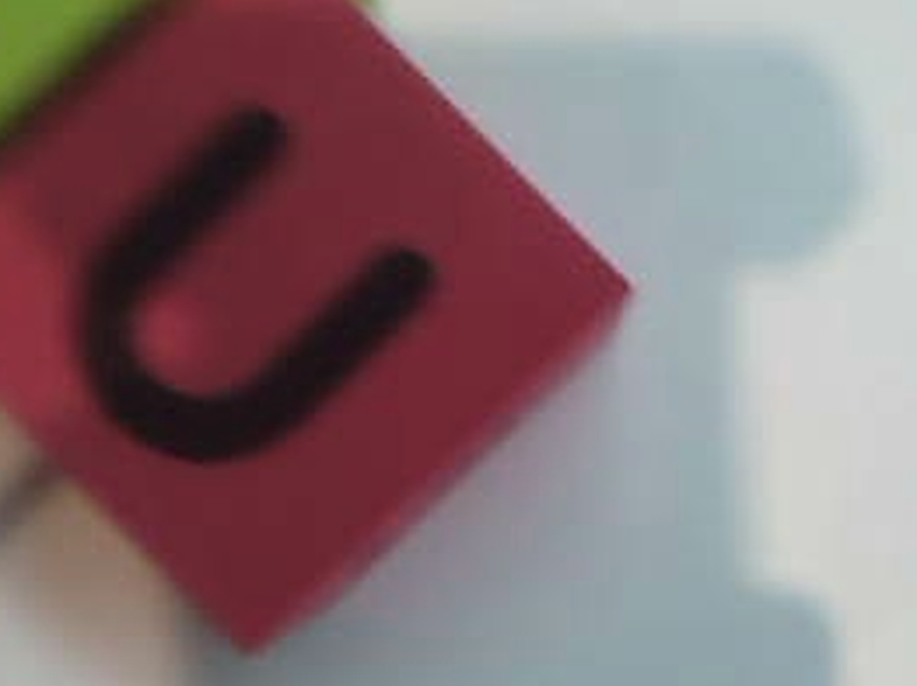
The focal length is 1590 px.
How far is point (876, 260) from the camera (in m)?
0.200
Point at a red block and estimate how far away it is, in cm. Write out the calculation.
Position in the image: (253, 278)
Edge pixels: (69, 93), (445, 478)
Apparent size = sqrt((445 - 69)**2 + (478 - 93)**2) = 538 px
True size ~ 5.3 cm
Depth = focal length * true size / apparent size = 1590 * 5.3 / 538 = 15.7 cm
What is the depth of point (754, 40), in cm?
20.3
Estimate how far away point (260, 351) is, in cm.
15.0
